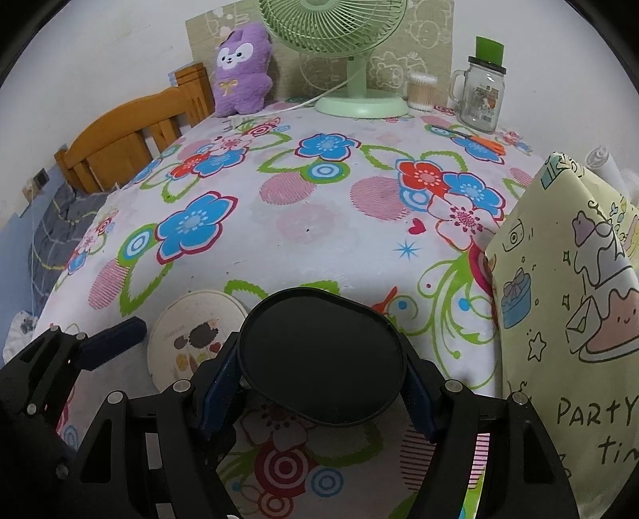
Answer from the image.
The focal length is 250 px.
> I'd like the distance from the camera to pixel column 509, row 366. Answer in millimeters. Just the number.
93
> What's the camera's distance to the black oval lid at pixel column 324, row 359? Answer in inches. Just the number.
3.8
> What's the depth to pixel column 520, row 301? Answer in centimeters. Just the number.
9.5
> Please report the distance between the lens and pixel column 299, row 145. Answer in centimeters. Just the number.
27.6
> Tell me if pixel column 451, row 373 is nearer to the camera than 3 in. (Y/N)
N
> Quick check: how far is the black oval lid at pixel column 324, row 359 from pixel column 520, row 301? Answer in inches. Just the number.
4.1
